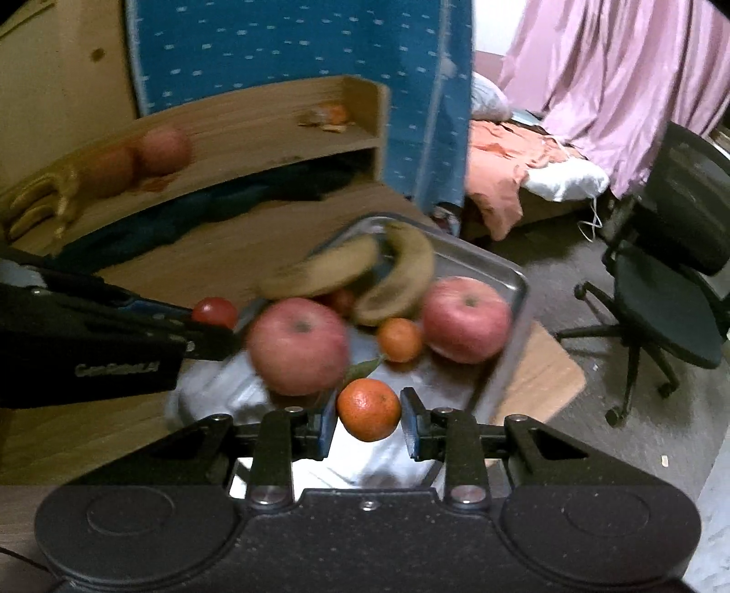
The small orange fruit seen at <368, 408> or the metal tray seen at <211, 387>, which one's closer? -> the small orange fruit
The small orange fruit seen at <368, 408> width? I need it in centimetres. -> 2.7 centimetres, roughly.
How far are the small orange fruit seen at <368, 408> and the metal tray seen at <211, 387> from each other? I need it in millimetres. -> 161 millimetres
